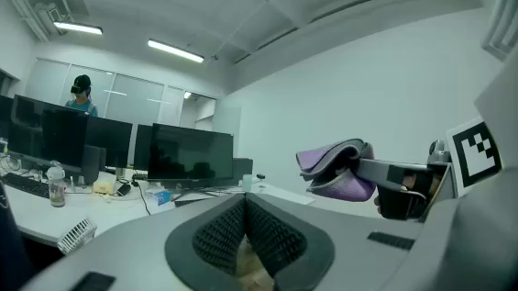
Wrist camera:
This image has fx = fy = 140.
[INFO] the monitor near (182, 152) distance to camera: 0.910 meters
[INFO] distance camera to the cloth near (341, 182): 0.164 meters
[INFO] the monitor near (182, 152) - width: 0.369 meters
